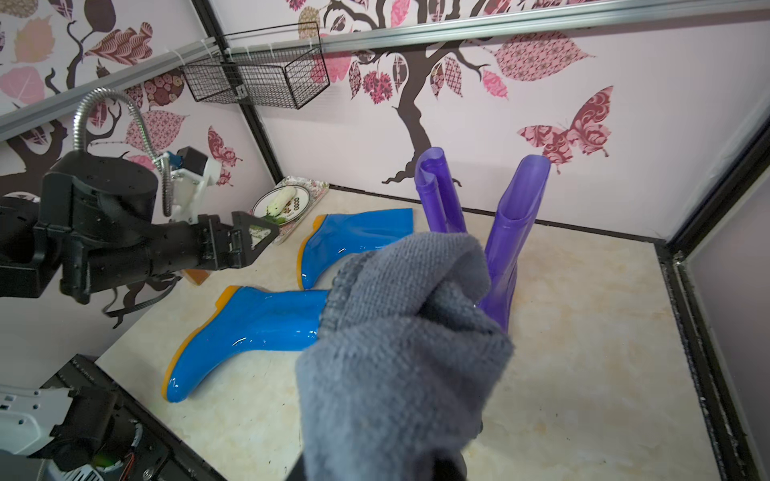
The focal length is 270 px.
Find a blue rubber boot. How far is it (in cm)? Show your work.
Position in the image: (343, 234)
Endpoints: (297, 261), (393, 209)
Apparent size = sqrt((393 - 297)^2 + (261 - 209)^2) = 109 px
Physical size ≈ 30.3 cm
Distance = focal length * physical size / apparent size = 270 * 30.3 / 109 = 75.1 cm
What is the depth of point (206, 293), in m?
0.728
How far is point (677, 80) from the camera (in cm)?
48.2
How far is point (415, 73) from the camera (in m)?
0.662
